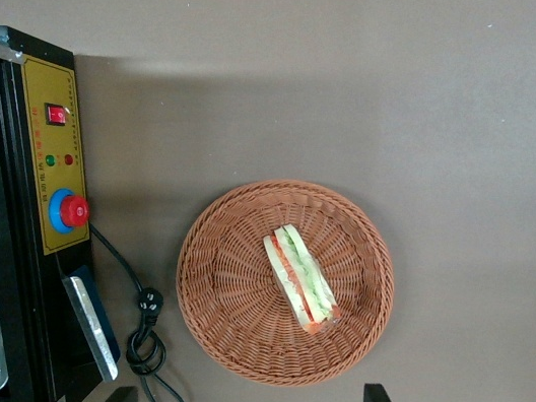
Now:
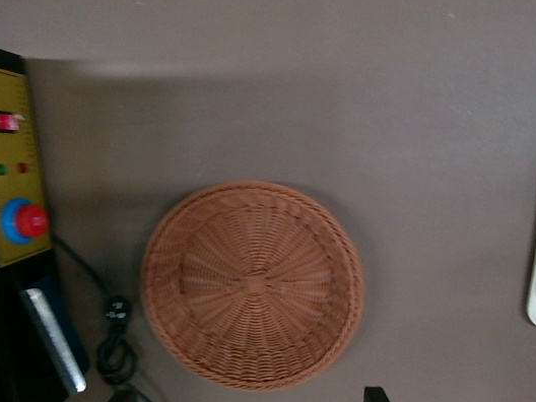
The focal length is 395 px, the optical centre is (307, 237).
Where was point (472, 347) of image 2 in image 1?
[496, 352]
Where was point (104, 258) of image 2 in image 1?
[138, 250]
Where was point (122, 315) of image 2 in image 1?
[153, 306]
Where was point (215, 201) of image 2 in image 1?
[252, 198]
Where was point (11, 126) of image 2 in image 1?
[61, 119]
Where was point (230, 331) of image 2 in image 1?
[259, 326]
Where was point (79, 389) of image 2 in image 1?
[112, 376]
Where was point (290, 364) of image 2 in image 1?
[317, 361]
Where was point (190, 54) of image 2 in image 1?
[233, 55]
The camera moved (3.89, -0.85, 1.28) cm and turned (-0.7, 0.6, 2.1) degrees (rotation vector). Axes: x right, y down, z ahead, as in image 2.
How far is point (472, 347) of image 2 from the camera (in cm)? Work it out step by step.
Match in image 1: (496, 352)
Lens distortion: small
Without the rotation = (496, 352) rotated by (0.7, -0.6, -2.1) degrees = (494, 339)
Disparity in x = 494 − 472 = 22 px
Pixels from centre = 494 − 307 = 187 px
Depth = (focal length × move right − pixels from centre × move ahead) / disparity = (395 × 3.89 − 187 × 1.28) / 22 = (1536.55 − 239.36) / 22 = 1297.19 / 22 = 59.0 cm
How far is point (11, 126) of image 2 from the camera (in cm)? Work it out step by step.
Match in image 1: (61, 119)
Lens distortion: small
Without the rotation = (61, 119) rotated by (0.7, -0.6, -2.1) degrees = (50, 122)
Disparity in x = 50 − 11 = 39 px
Pixels from centre = 50 − 307 = -257 px
Depth = (focal length × move right − pixels from centre × move ahead) / disparity = (395 × 3.89 − (-257) × 1.28) / 39 = (1536.55 − (-328.96)) / 39 = 1865.51 / 39 = 47.8 cm
